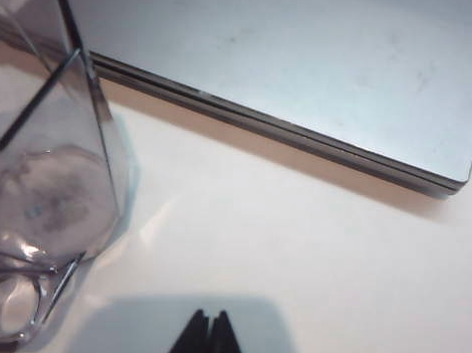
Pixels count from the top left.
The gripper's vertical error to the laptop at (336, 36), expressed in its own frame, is 1.4 cm up.
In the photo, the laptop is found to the right of the gripper.
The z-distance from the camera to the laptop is 22.5 cm.
